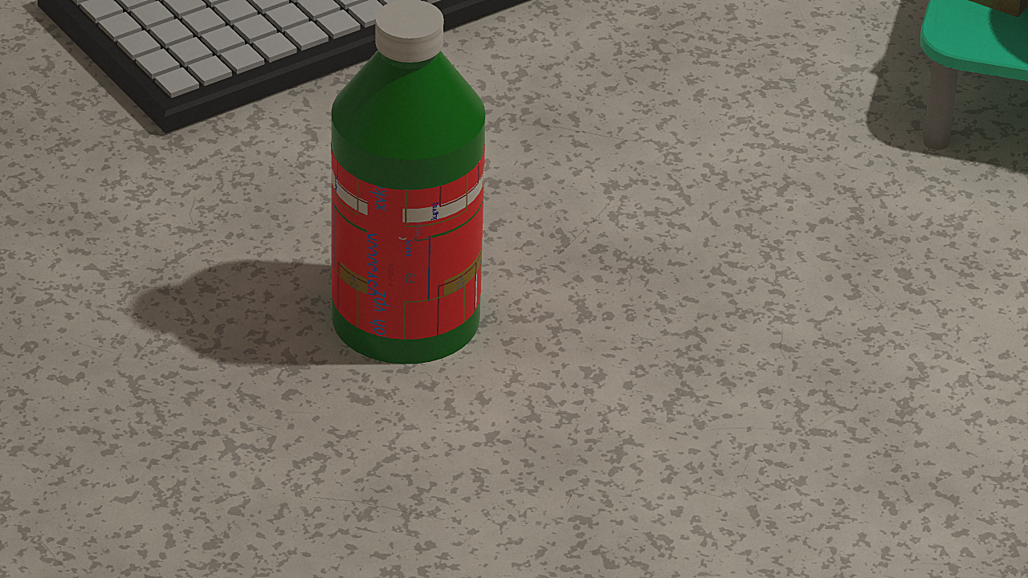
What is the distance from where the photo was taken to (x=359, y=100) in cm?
171.3

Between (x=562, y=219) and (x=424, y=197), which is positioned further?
(x=562, y=219)

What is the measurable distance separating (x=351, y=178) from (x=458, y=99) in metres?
0.060

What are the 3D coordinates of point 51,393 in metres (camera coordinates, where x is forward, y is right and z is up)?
(1.757, -0.211, -0.048)

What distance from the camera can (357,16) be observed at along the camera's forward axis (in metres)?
1.966

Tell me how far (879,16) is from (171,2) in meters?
0.367

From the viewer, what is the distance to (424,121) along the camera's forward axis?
1704 millimetres

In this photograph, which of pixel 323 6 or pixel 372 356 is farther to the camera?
pixel 323 6

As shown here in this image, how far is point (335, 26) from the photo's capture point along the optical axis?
1.958 meters

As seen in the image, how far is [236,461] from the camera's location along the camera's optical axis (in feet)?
5.655

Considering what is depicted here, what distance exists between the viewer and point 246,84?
6.314 feet

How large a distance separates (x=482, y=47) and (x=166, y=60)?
164 millimetres

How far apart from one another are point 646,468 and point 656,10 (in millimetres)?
360

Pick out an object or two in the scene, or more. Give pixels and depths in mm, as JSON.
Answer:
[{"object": "bottle", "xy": [407, 196], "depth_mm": 1718}]

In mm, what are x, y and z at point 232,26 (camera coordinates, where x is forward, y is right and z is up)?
(1961, -143, 133)

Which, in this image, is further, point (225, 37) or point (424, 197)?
point (225, 37)

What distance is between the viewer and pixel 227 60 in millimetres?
1933

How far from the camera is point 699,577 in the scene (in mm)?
1673
